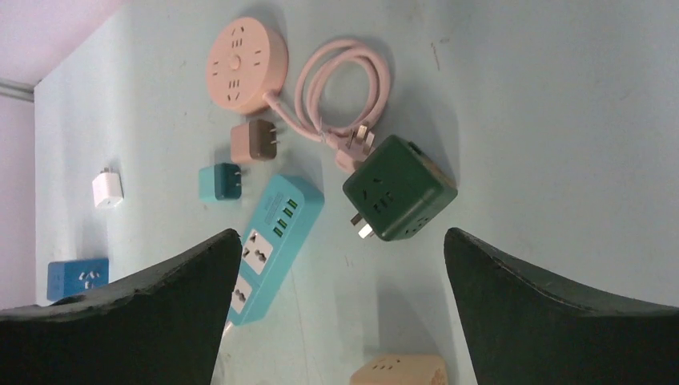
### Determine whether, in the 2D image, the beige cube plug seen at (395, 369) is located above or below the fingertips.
In the 2D image, the beige cube plug seen at (395, 369) is below the fingertips.

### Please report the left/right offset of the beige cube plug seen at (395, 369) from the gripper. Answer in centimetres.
It's 4.0 cm to the right.

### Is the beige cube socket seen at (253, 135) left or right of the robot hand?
For the beige cube socket seen at (253, 135), it's left.

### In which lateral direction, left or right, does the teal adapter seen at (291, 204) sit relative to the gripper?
Left!

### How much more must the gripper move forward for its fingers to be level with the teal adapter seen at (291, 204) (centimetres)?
Roughly 11.4 cm ahead of the tips.

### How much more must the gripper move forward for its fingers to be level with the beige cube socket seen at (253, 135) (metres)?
Approximately 0.190 m.

